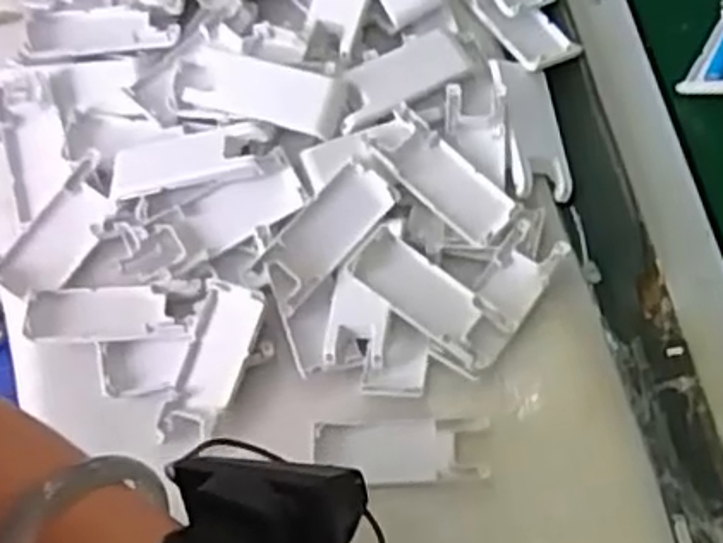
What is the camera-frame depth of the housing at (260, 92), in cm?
61.0
